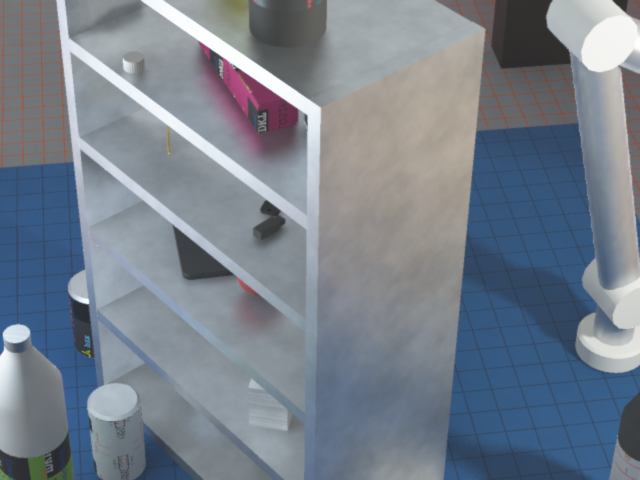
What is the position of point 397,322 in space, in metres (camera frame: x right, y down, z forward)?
(0.084, 0.089, 1.717)

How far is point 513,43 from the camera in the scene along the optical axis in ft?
13.988

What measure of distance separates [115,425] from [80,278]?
0.935 feet

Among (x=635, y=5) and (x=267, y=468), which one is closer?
(x=267, y=468)

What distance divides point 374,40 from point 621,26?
1.296ft

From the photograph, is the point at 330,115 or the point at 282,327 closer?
the point at 330,115

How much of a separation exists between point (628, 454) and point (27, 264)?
37.68 inches

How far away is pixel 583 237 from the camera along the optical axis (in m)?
2.418

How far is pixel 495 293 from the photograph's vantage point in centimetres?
231.5

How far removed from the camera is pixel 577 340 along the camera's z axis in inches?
86.95

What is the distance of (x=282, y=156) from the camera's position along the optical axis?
1.619 meters

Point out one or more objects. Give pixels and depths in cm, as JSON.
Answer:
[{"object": "bottle", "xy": [32, 413], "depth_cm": 180.4}, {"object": "can", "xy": [116, 432], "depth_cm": 195.8}]

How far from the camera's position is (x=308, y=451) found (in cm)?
174.9

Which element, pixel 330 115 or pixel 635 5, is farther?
pixel 635 5

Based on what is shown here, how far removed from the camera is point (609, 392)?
2.161 m

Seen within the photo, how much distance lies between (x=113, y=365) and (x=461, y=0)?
2698 mm

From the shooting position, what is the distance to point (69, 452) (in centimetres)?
189.8

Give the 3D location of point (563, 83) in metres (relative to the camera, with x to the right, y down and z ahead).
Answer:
(0.655, -0.421, 4.264)
